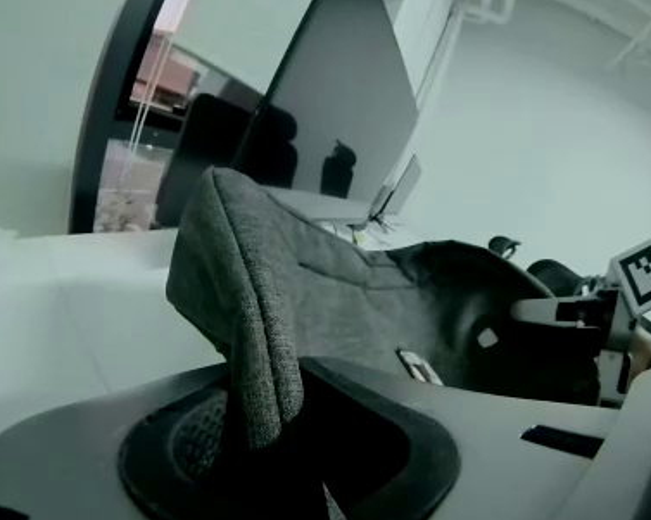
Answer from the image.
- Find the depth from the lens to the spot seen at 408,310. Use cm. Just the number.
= 27.9
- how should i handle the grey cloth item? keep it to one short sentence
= grip it firmly by the thick seam and lift slowly so it doesn't snag.
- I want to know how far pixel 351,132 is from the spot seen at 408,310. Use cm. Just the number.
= 29.8
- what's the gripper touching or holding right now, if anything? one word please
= fabric
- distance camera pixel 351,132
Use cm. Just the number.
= 40.9
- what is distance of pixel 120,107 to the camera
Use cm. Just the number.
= 42.1
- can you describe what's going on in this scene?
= a dark grey fabric item with a thick seam is bunched up in the foreground, with black and pale grey equipment around it. behind it there's a white surface, a dark screen-like panel and a window or opening, against pale walls. the view is tilted and has a slightly greenish tint.
